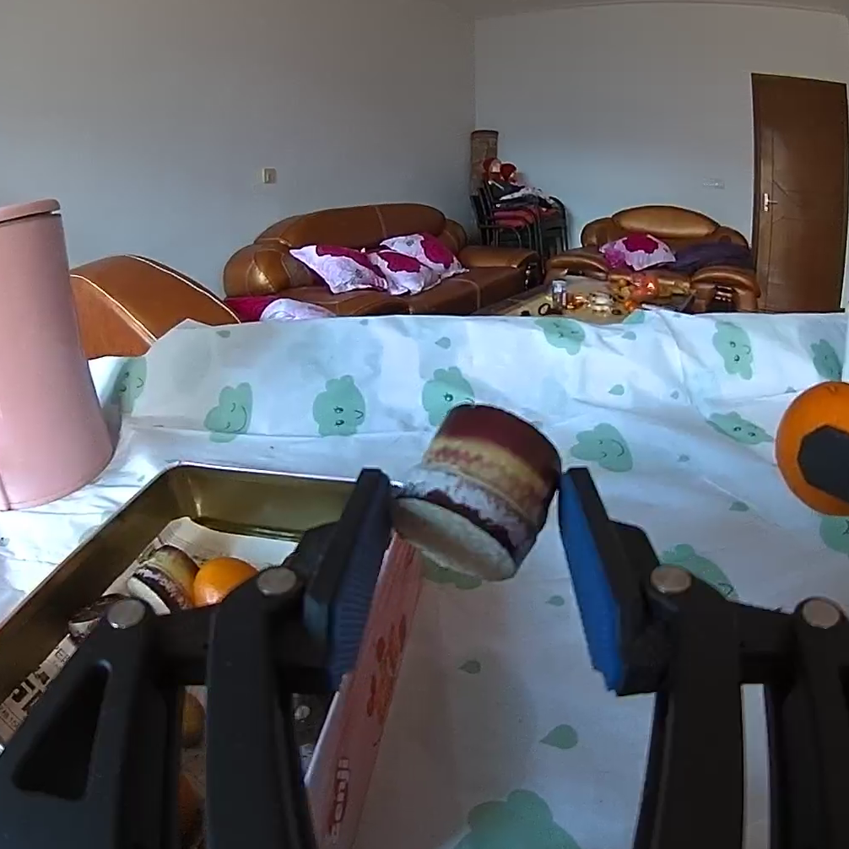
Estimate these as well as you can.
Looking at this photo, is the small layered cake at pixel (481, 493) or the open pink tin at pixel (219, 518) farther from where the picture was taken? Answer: open pink tin
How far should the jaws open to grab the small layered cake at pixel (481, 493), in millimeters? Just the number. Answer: 31
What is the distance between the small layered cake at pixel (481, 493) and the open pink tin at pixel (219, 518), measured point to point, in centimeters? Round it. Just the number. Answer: 24
